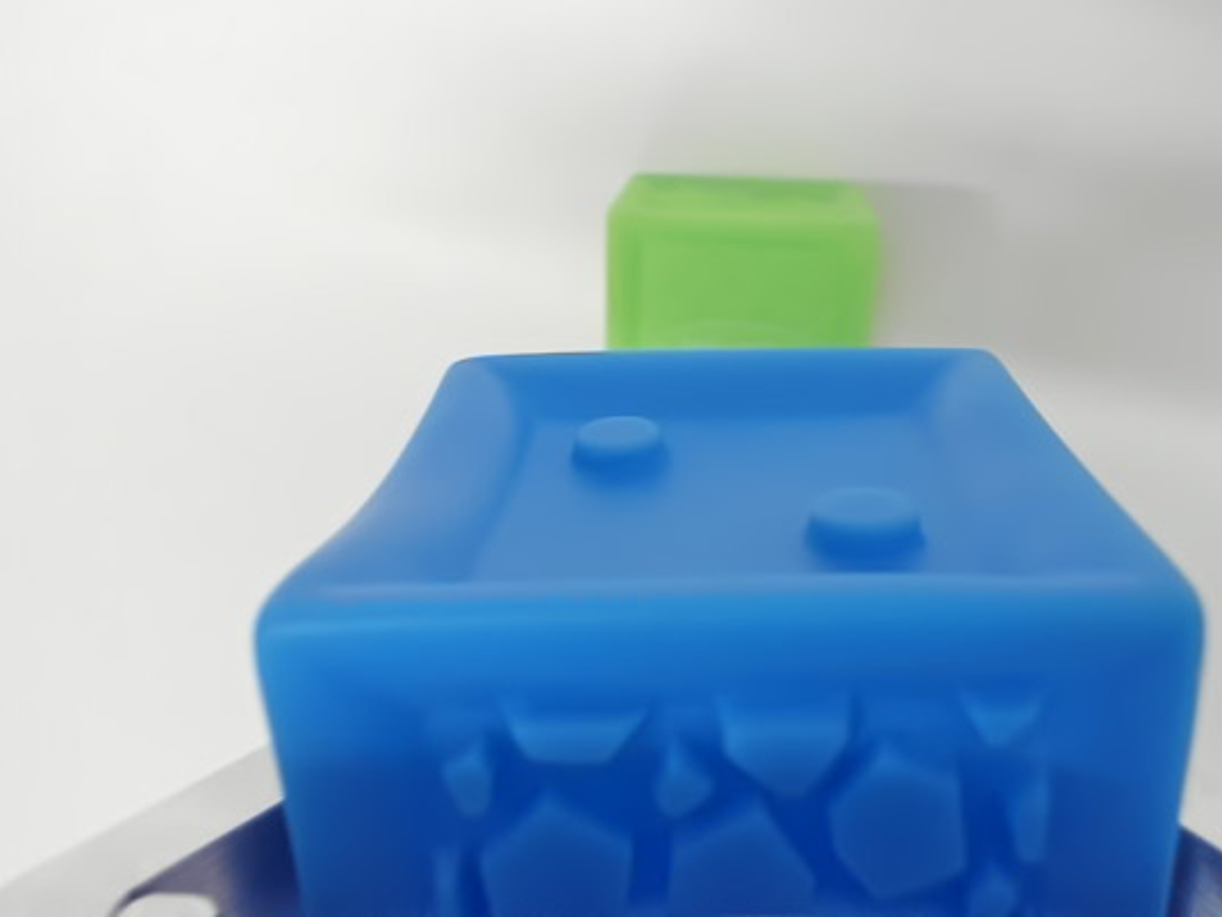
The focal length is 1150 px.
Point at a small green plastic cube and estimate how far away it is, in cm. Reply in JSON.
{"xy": [720, 262], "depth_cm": 22.9}
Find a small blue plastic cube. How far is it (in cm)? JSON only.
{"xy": [679, 633], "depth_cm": 7.0}
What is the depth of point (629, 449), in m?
0.089
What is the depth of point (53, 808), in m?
0.325
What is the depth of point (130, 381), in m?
0.290
